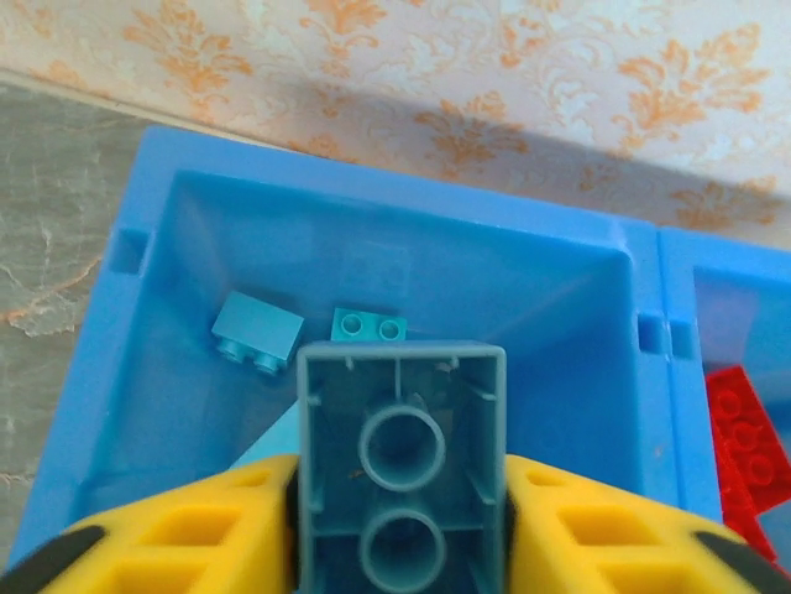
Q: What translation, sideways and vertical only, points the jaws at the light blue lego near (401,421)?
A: 0.001 m to the right; 0.017 m up
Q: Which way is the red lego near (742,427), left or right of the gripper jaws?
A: Right
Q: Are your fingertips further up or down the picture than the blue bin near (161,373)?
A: Down
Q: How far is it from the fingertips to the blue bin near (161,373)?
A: 0.078 m
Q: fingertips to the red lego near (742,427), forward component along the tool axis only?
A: 0.116 m
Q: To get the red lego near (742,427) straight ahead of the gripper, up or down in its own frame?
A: Down
